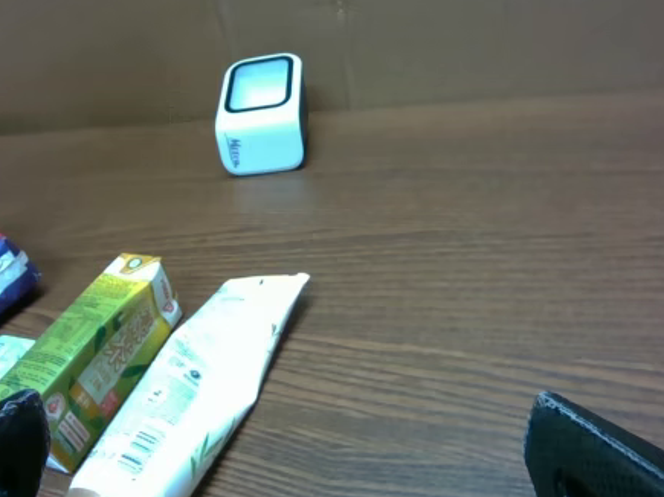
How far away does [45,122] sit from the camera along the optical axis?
0.772 m

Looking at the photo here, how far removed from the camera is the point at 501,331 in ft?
1.043

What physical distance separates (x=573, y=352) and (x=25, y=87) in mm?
830

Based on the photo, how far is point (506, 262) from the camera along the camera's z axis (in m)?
0.367

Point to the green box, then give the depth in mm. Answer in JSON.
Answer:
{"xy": [98, 352], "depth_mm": 286}

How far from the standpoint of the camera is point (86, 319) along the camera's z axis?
291mm

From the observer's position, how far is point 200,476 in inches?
9.81

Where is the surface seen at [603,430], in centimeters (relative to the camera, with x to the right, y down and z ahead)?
(4.1, 2.7, 7.9)

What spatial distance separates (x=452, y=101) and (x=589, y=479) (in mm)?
575

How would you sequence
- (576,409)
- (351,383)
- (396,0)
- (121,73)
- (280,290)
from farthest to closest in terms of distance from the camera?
(121,73), (396,0), (280,290), (351,383), (576,409)

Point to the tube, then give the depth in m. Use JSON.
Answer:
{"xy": [199, 384], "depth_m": 0.280}

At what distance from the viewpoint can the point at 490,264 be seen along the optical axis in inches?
14.47

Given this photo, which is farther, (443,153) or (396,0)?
(396,0)

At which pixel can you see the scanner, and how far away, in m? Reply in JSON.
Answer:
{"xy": [263, 113], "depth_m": 0.497}

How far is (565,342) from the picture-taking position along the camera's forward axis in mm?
306

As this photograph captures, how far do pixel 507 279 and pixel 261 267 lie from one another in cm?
18.3

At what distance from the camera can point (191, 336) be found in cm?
30.6

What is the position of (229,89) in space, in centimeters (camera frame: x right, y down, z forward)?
(-11.2, -17.4, 52.9)

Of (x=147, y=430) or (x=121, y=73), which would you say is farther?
(x=121, y=73)

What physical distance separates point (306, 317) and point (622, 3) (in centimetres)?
45.1
